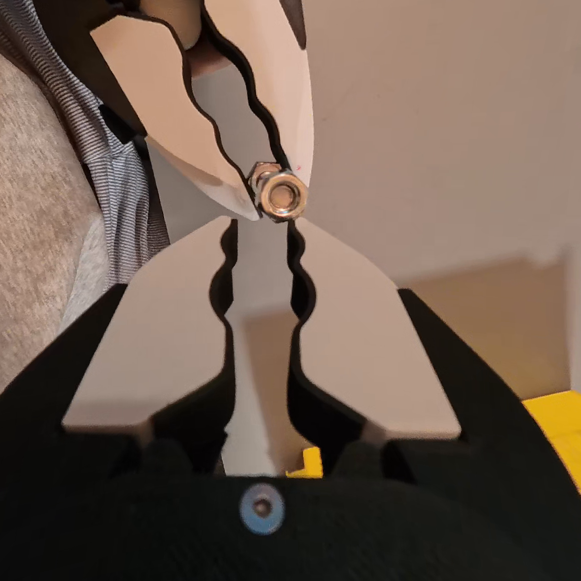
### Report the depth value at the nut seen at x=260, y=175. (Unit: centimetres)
15.2 centimetres

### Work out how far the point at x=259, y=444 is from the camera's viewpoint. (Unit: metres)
0.375 metres

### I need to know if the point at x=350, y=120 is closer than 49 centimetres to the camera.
yes

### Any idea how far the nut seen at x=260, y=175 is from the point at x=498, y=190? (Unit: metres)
0.249 metres

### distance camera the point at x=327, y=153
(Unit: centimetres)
28.6 centimetres

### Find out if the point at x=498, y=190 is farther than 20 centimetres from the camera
yes

